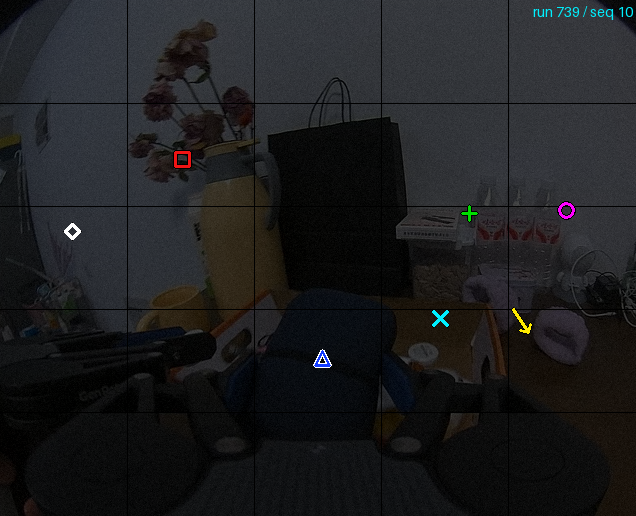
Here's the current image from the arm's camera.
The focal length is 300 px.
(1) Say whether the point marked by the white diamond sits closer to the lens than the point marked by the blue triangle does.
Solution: nope
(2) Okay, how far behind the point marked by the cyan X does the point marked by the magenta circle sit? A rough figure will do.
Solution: 72 mm
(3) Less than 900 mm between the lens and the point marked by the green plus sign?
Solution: yep
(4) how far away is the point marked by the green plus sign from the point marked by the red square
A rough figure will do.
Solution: 641 mm
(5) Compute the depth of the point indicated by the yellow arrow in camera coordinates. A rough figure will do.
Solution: 374 mm
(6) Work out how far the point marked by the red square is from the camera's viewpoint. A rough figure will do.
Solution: 623 mm
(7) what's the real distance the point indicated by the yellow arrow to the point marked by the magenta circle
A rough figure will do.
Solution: 289 mm
